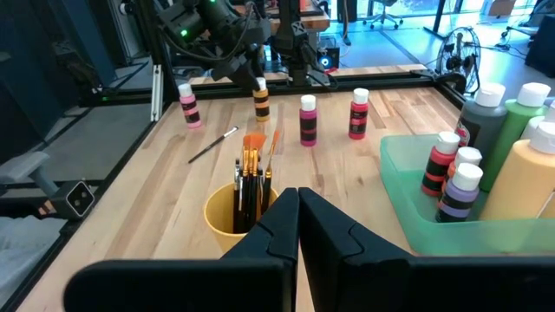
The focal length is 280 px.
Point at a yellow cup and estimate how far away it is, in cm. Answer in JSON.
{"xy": [218, 206], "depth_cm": 32.1}
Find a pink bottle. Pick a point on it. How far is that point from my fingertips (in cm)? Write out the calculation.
Where the fingertips would meet: pixel (303, 200), depth ≈ 10.9 cm
Pink bottle: pixel (187, 100), depth ≈ 62.1 cm
Forward = object depth - fingertip depth = 62.1 - 10.9 = 51.2 cm
Right of the fingertips ≈ -20.5 cm
Down from the fingertips ≈ -13.5 cm
Distance = √(forward² + right² + down²) = √(51.2² + (-20.5)² + (-13.5)²) = 56.8 cm
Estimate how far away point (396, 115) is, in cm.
64.0
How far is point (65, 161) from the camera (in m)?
2.07
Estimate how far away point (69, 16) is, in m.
2.81
